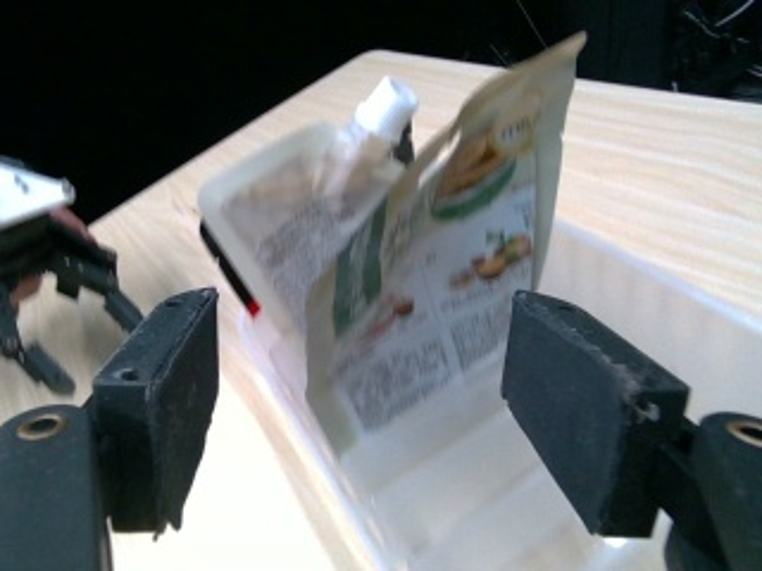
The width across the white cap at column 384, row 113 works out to 1.7 centimeters.
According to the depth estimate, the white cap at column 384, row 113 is 20.2 centimeters from the camera.
